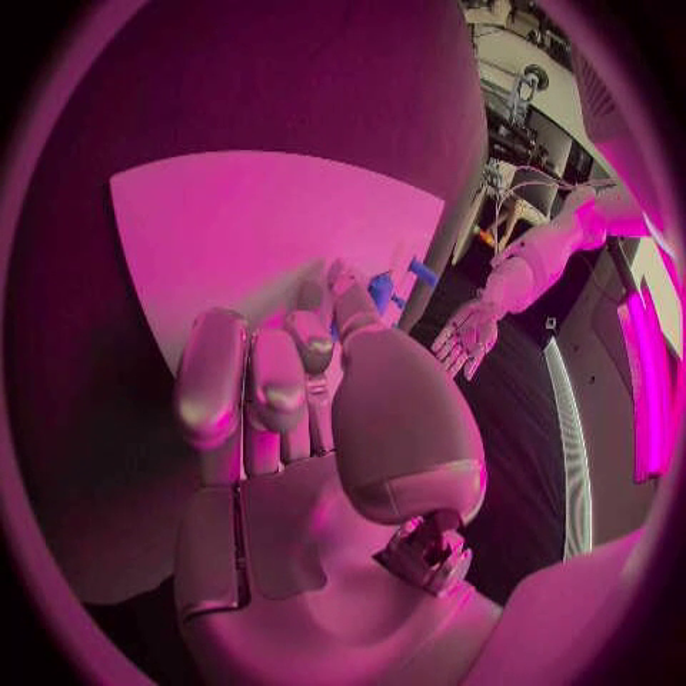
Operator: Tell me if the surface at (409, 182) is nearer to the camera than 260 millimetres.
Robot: yes
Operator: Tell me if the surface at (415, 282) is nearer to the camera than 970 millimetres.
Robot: yes
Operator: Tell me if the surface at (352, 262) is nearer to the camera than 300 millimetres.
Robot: yes
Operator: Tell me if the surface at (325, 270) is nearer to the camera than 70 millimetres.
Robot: no
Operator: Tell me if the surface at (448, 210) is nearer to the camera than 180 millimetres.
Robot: no
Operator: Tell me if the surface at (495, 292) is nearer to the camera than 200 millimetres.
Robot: no
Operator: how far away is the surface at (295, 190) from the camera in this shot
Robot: 90 millimetres or so.
